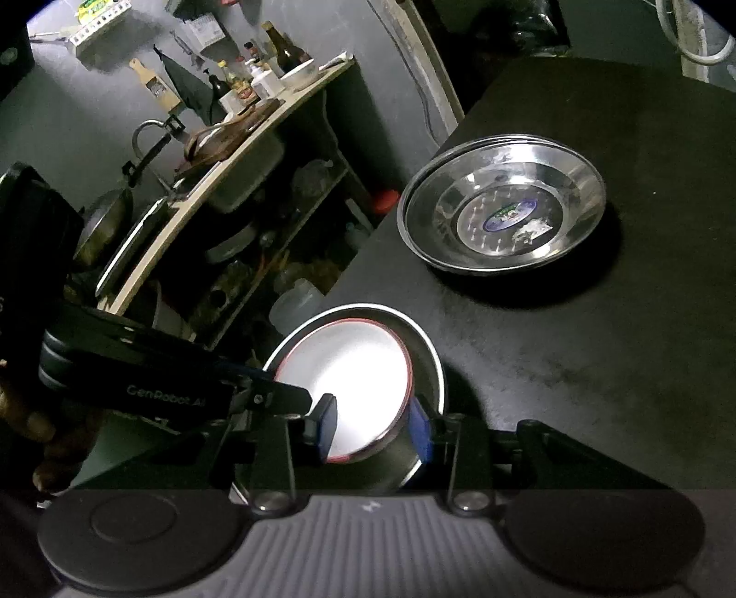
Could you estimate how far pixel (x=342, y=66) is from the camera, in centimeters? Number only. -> 84.1
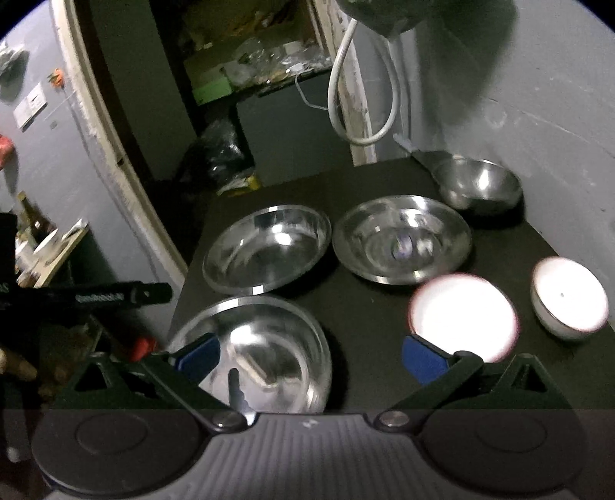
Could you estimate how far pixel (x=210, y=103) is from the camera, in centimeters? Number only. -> 162.8
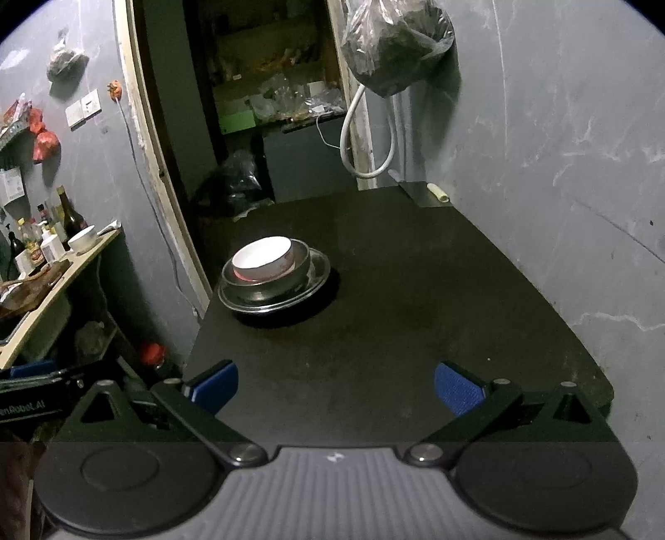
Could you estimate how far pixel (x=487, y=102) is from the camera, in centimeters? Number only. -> 38.3
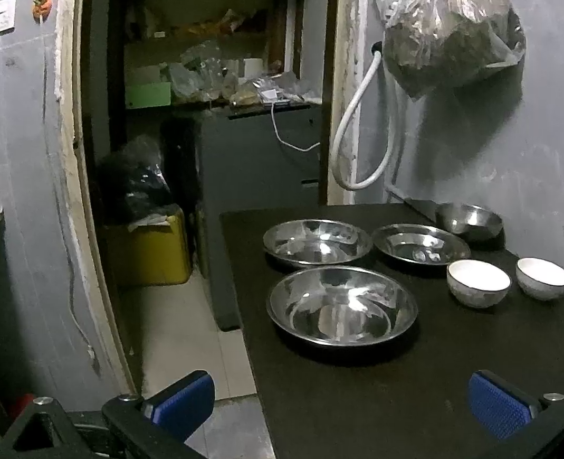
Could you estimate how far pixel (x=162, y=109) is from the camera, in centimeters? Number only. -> 203.4
